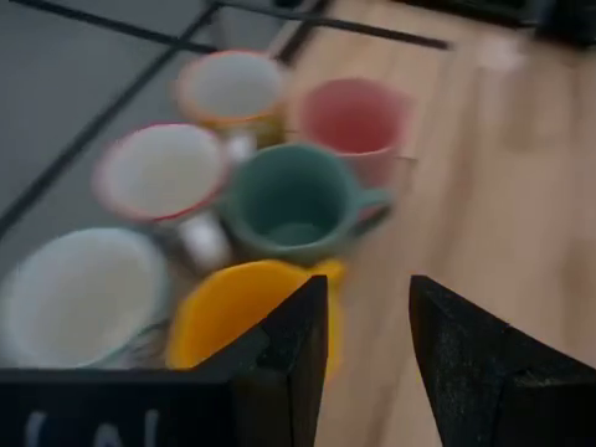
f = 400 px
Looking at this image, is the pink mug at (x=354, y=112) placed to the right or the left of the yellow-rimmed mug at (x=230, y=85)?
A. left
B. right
B
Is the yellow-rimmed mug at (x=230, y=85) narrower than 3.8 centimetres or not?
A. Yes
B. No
B
